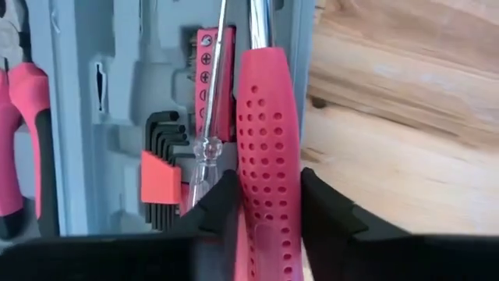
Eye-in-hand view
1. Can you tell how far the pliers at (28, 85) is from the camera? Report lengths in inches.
5.2
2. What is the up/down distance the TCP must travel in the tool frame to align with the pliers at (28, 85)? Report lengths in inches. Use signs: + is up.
1.5
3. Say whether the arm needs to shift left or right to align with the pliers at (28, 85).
left
